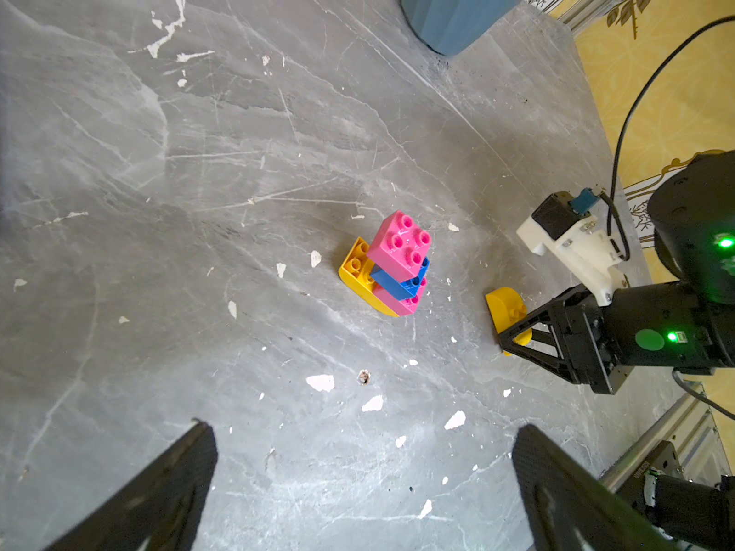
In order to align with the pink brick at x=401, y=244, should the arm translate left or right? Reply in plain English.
For alignment with the pink brick at x=401, y=244, the direction of travel is right.

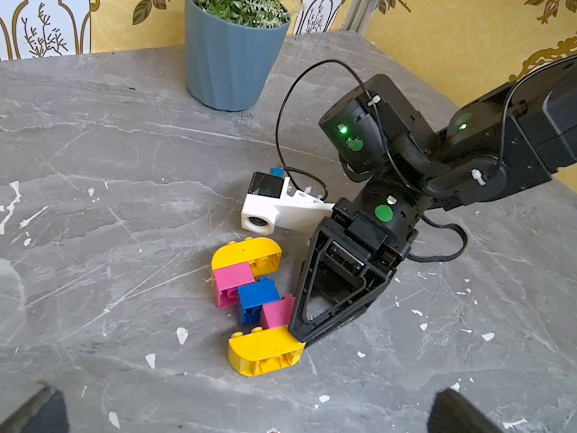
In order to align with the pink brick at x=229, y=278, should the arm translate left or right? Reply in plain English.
For alignment with the pink brick at x=229, y=278, the direction of travel is left.

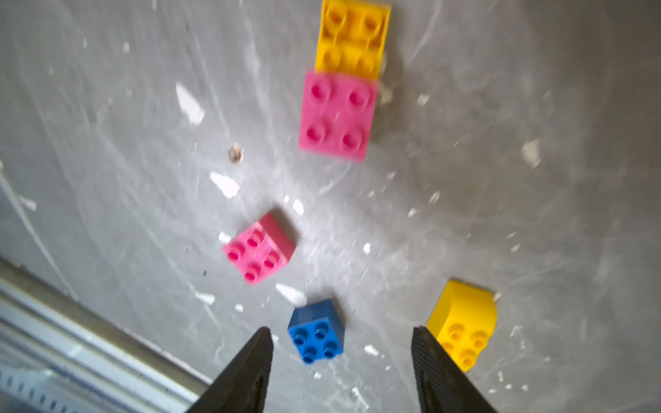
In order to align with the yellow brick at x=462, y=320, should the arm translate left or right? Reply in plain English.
For alignment with the yellow brick at x=462, y=320, the direction of travel is right.

